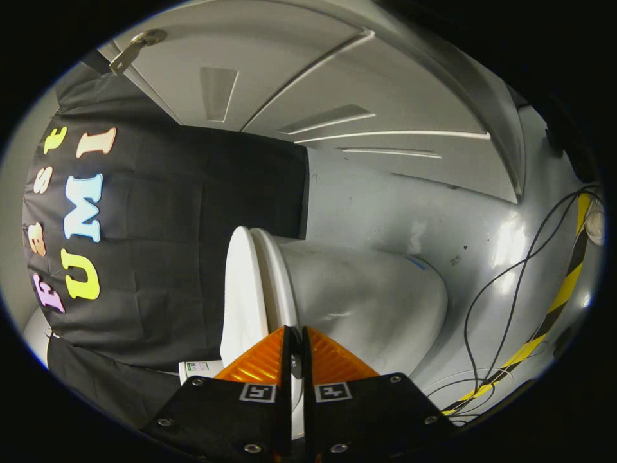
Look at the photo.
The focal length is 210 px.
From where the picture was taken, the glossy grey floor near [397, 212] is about 58 cm away.
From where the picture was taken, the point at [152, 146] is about 74 cm away.
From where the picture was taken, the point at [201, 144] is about 85 cm away.
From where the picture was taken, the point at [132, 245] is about 75 cm away.
